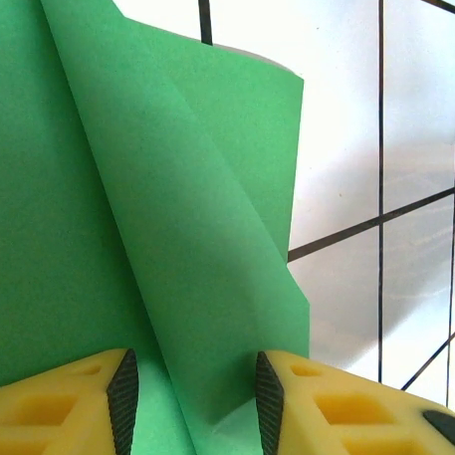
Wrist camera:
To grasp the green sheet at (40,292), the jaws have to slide left.
